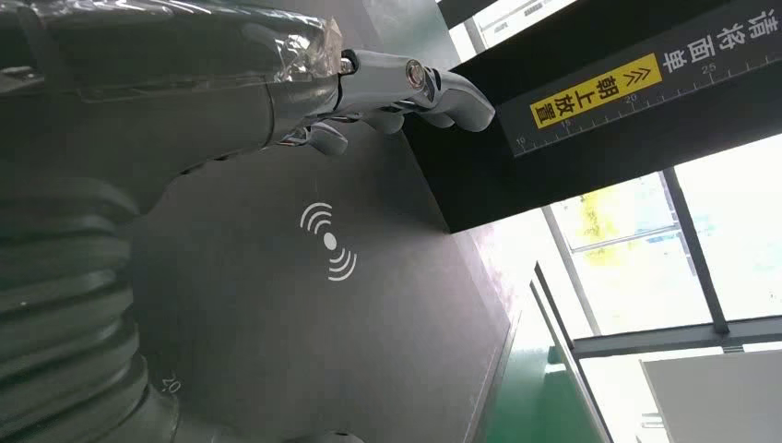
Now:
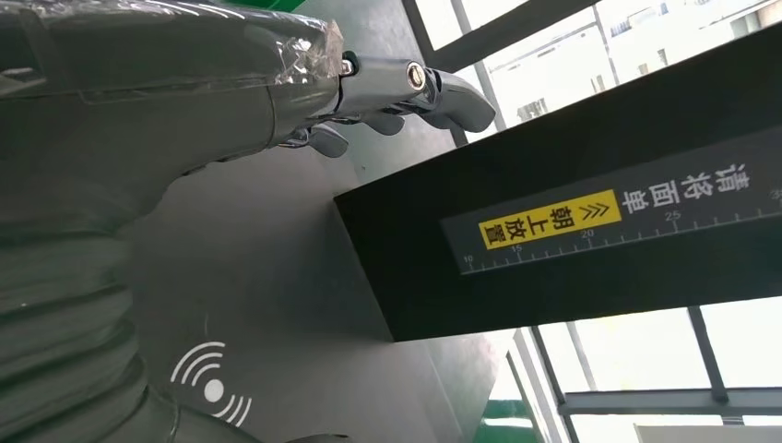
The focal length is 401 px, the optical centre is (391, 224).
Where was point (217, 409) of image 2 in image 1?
[332, 257]
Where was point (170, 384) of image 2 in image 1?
[299, 228]
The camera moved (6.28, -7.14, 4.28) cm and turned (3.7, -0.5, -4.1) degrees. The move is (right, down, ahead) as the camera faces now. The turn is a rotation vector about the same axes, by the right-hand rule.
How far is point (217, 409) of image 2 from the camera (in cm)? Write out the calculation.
Same point in image 1: (332, 257)
Lens distortion: small
With the camera's turn undone = (332, 257) rotated by (-3.7, 0.5, 4.1) degrees = (332, 279)
Shift in y = 279 - 409 = -130 px
Pixels from centre = 279 - 224 = 55 px
Depth = (focal length · move down - pixels from centre · move ahead) / shift = (401 · (-7.14) - 55 · 4.28) / (-130) = (-2863.14 - 235.4) / (-130) = -3098.54 / (-130) = 23.8 cm
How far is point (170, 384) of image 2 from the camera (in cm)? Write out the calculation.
Same point in image 1: (299, 228)
Lens distortion: small
With the camera's turn undone = (299, 228) rotated by (-3.7, 0.5, 4.1) degrees = (301, 247)
Shift in y = 247 - 384 = -137 px
Pixels from centre = 247 - 224 = 23 px
Depth = (focal length · move down - pixels from centre · move ahead) / shift = (401 · (-7.14) - 23 · 4.28) / (-137) = (-2863.14 - 98.44) / (-137) = -2961.58 / (-137) = 21.6 cm
